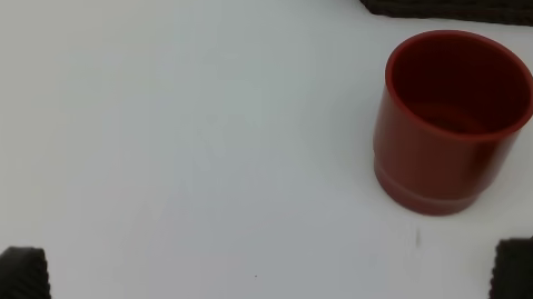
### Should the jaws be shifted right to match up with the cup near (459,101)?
yes

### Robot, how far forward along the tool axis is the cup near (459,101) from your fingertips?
about 28.9 cm

